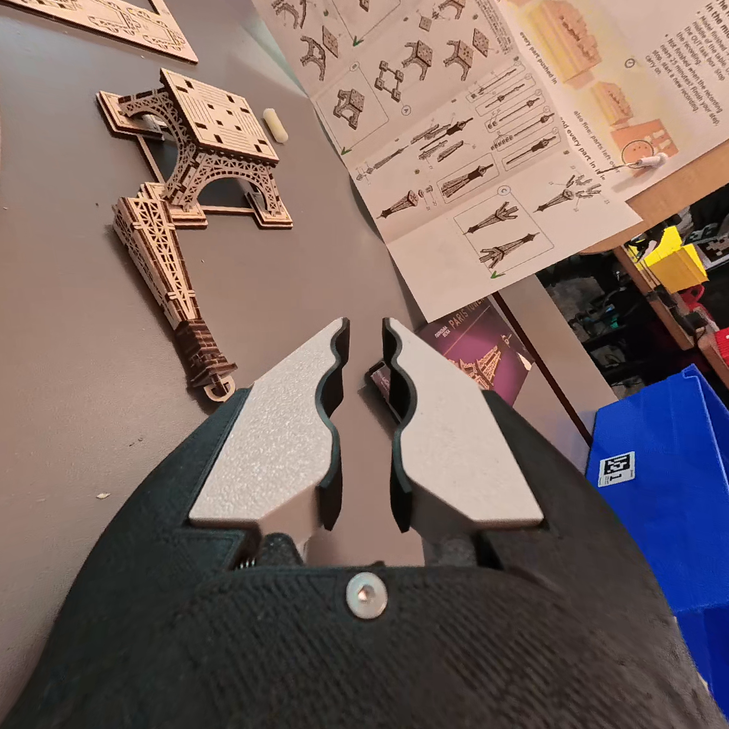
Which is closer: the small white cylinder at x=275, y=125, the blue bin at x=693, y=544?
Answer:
blue bin
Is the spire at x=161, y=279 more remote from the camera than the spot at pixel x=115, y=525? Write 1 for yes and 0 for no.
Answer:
1
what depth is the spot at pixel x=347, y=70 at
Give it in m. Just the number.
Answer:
0.306
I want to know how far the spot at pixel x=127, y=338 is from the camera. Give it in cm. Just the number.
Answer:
14.5
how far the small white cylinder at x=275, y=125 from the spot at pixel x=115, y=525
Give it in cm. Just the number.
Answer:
28.8
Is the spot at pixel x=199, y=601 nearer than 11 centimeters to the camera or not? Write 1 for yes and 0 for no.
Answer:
1
